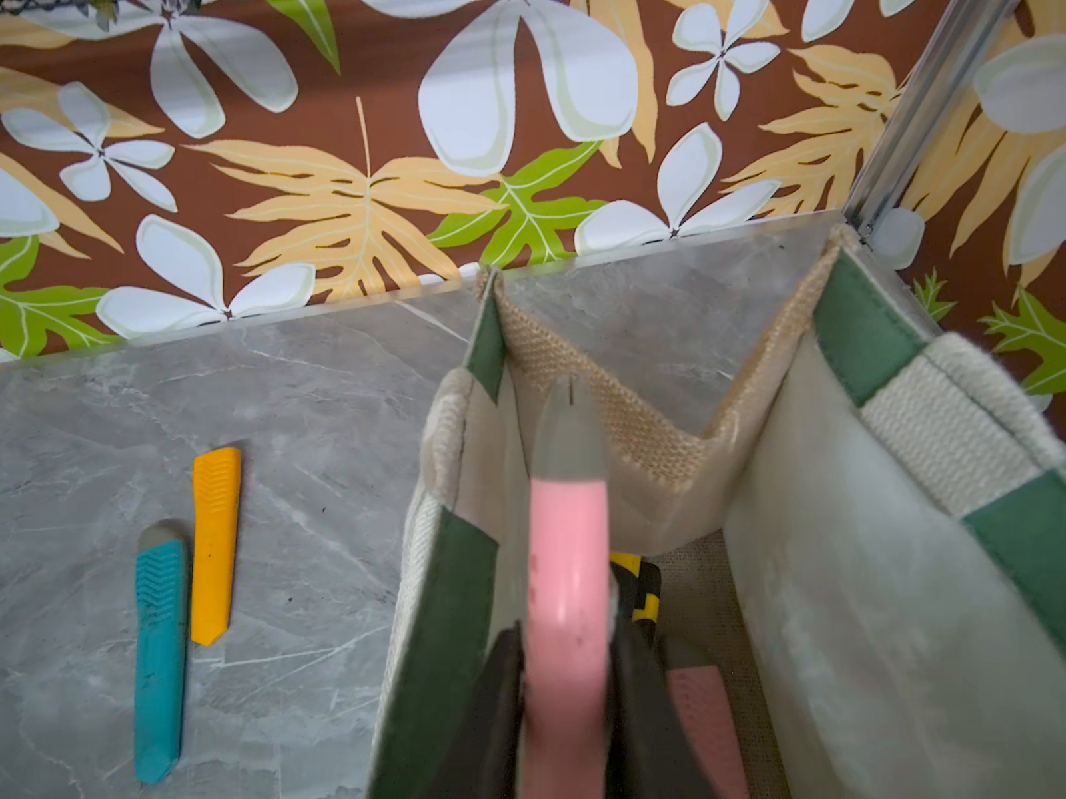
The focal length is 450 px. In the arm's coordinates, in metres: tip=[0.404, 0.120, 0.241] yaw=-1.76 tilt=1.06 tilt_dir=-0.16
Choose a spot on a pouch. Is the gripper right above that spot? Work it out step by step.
Pouch: pixel (1051, 566)
Spot straight below the gripper: (556, 654)
Gap right in the picture ~ 0.123 m
Gap up in the picture ~ 0.018 m
Picture right, in the arm's axes = (cos(yaw), sin(yaw)) = (cos(-1.76), sin(-1.76)) = (-0.188, -0.982)
Picture up, in the arm's axes = (-sin(yaw), cos(yaw)) = (0.982, -0.188)
Move = gap right * picture right + gap up * picture up = 0.123 * (-0.188, -0.982) + 0.018 * (0.982, -0.188) = (-0.005, -0.124) m
Target = tip + move = (0.404, 0.120) + (-0.005, -0.124) = (0.399, -0.004) m
Distance to move = sqrt((-0.005)**2 + (-0.124)**2) = 0.124 m
Lined up (within 0.02 m)? 0.124 >= 0.02, so no
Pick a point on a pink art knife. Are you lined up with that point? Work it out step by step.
Pink art knife: pixel (567, 552)
Spot straight below the gripper: (556, 654)
Gap right in the picture ~ 0.004 m
Gap up in the picture ~ 0.010 m
Picture right, in the arm's axes = (cos(yaw), sin(yaw)) = (cos(-1.76), sin(-1.76)) = (-0.188, -0.982)
Picture up, in the arm's axes = (-sin(yaw), cos(yaw)) = (0.982, -0.188)
Move = gap right * picture right + gap up * picture up = 0.004 * (-0.188, -0.982) + 0.010 * (0.982, -0.188) = (0.009, -0.006) m
Target = tip + move = (0.404, 0.120) + (0.009, -0.006) = (0.413, 0.114) m
Distance to move = sqrt(0.009**2 + (-0.006)**2) = 0.011 m
Lined up (within 0.02 m)? 0.011 < 0.02, so yes
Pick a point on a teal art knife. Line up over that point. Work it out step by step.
Teal art knife: pixel (158, 651)
Spot straight below the gripper: (556, 654)
Gap right in the picture ~ -0.280 m
Gap up in the picture ~ 0.025 m
Picture right, in the arm's axes = (cos(yaw), sin(yaw)) = (cos(-1.76), sin(-1.76)) = (-0.188, -0.982)
Picture up, in the arm's axes = (-sin(yaw), cos(yaw)) = (0.982, -0.188)
Move = gap right * picture right + gap up * picture up = -0.280 * (-0.188, -0.982) + 0.025 * (0.982, -0.188) = (0.077, 0.270) m
Target = tip + move = (0.404, 0.120) + (0.077, 0.270) = (0.481, 0.390) m
Distance to move = sqrt(0.077**2 + 0.270**2) = 0.281 m
Lined up to begin with (within 0.02 m)? 0.281 >= 0.02, so no
